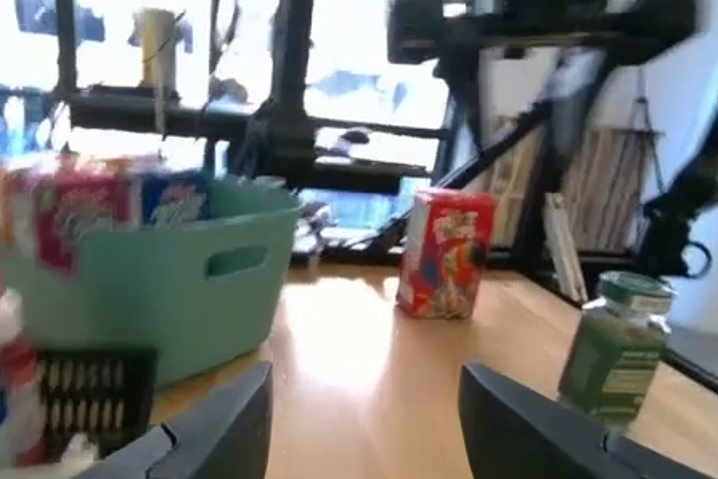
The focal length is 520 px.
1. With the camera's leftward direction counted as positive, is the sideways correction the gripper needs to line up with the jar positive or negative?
negative
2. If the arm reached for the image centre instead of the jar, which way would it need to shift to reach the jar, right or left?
right
